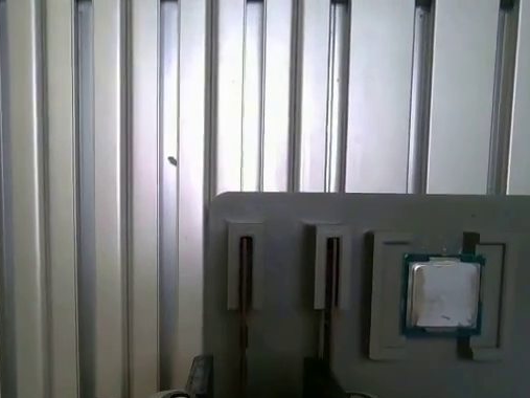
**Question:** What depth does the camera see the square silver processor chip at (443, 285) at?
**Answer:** Approximately 18.2 centimeters

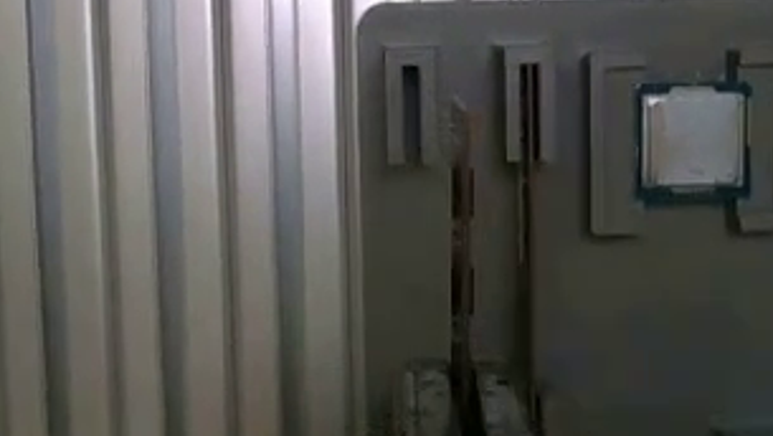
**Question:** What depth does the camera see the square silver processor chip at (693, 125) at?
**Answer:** Approximately 31.1 centimeters

